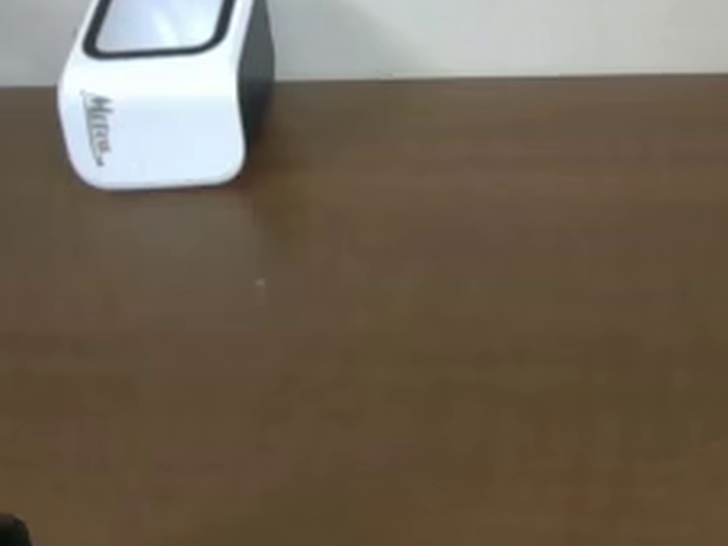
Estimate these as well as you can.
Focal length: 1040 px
Any idea how far pixel (282, 27) is from pixel (502, 202)? Report lengths in centimetres. No need to be exact. Answer in JSON.
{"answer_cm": 22}
So how far away from us is pixel (282, 27) in this picture? Report lengths in centimetres. No need to be exact. Answer in JSON.
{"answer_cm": 65}
Which is nearer to us in this shot, pixel (279, 193) or pixel (611, 250)? Answer in JSON.
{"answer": "pixel (611, 250)"}
Determine the distance from pixel (126, 308) to pixel (279, 193). Report lengths in centimetres. No need to be exact. Answer in JSON.
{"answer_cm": 11}
i need the depth for pixel (126, 308)
Report lengths in centimetres. No need to be exact. Answer in JSON.
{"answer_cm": 47}
How much deeper does pixel (582, 167) sit in the image than pixel (528, 464)? Report lengths in centimetres. No need to be exact. Answer in JSON.
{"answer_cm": 17}
